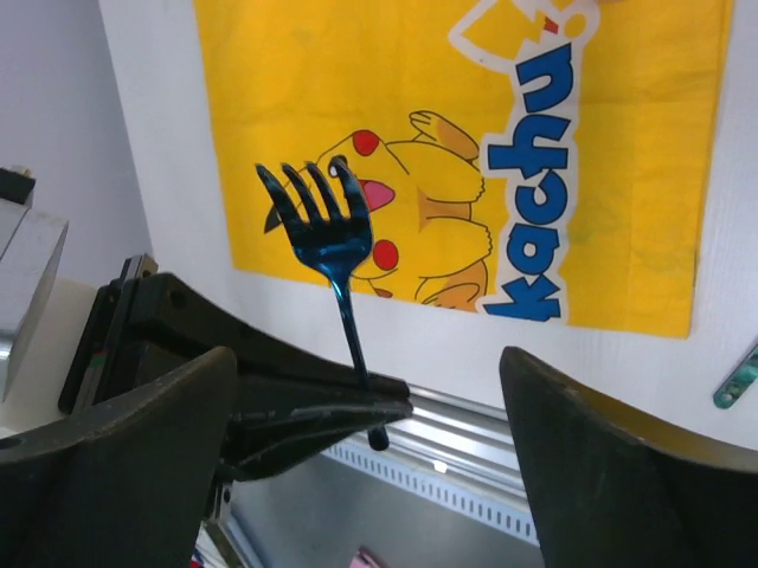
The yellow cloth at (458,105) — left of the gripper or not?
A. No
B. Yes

A.

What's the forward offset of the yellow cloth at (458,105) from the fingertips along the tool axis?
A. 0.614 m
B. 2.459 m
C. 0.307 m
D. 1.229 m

C.

